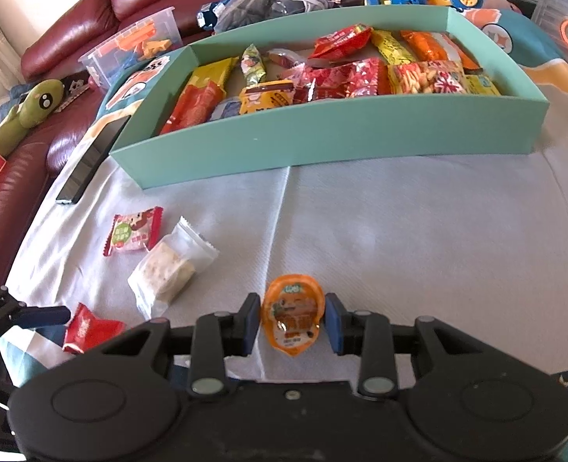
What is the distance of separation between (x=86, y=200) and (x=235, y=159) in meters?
0.222

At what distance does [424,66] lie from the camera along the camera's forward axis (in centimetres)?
18.2

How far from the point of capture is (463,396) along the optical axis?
0.149 feet

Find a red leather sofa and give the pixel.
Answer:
[15, 175]

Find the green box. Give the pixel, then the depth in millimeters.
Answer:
[332, 140], 206 millimeters

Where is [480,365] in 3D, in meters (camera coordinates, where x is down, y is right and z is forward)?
(0.033, 0.048, 0.053)

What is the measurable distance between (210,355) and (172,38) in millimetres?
889

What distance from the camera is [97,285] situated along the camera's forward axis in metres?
0.228

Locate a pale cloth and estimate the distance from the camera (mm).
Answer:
(398, 245), 176 mm

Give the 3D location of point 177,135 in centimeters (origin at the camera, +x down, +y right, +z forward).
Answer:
(-7.5, -8.5, 21.2)

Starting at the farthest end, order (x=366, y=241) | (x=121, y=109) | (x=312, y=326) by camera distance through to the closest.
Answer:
1. (x=121, y=109)
2. (x=366, y=241)
3. (x=312, y=326)

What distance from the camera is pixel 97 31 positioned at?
3.002 ft

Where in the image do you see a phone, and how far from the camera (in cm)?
(93, 159), 34.6 cm

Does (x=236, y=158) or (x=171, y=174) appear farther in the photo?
(x=171, y=174)

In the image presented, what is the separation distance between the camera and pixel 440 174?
0.195m

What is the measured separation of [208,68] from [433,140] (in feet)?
1.005

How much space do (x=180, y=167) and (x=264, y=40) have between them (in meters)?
0.236

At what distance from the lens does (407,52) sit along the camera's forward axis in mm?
251

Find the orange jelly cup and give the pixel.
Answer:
[293,316]

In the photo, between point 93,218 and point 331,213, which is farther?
point 93,218

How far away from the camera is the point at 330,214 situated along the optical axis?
20.3 cm

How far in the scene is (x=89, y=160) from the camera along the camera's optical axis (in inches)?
13.80

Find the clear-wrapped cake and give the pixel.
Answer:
(171, 269)
